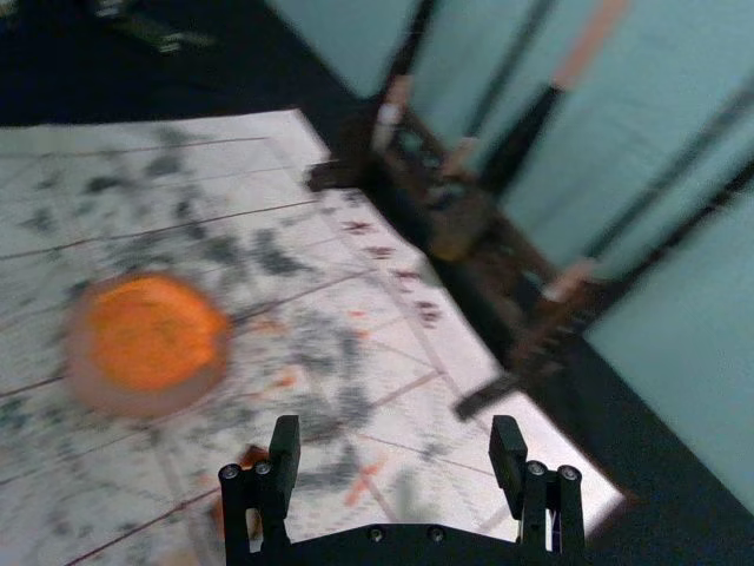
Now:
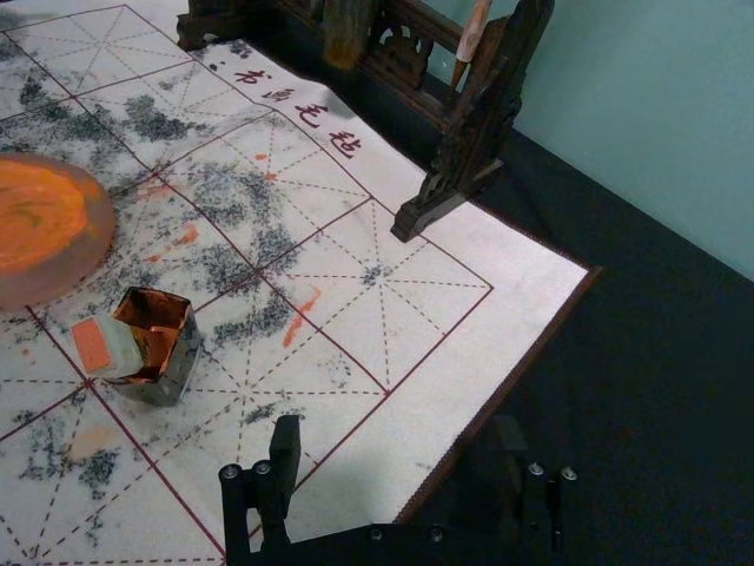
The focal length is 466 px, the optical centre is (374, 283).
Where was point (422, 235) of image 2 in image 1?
[479, 421]
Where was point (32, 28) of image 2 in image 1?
[191, 149]
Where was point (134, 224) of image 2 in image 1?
[242, 356]
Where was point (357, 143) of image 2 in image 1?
[440, 314]
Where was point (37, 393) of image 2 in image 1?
[140, 506]
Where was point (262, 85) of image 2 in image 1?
[367, 238]
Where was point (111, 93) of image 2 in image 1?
[242, 222]
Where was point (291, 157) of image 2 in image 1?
[381, 319]
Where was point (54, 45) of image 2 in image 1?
[206, 167]
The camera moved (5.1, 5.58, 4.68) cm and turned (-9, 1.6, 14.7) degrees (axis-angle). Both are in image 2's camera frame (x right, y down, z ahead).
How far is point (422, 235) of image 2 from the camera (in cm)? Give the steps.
Match in image 1: (479, 421)
Lens distortion: small
Corrected for the turn = (479, 421) rotated by (9, -1.6, -14.7) degrees = (484, 316)
Parallax in y = 316 - 235 = 81 px
Pixels from centre = 316 - 283 = 33 px
Depth = (focal length · move down - pixels from centre · move ahead) / parallax = (466 · 5.58 - 33 · 4.68) / 81 = (2600.28 - 154.44) / 81 = 2445.84 / 81 = 30.2 cm
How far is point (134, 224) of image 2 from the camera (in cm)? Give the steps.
Match in image 1: (242, 356)
Lens distortion: small
Corrected for the turn = (242, 356) rotated by (9, -1.6, -14.7) degrees = (244, 316)
Parallax in x = 244 - 134 = 110 px
Pixels from centre = 244 - 374 = -130 px
Depth = (focal length · move right - pixels from centre · move ahead) / parallax = (466 · 5.1 - (-130) · 4.68) / 110 = (2376.6 - (-608.4)) / 110 = 2985 / 110 = 27.1 cm
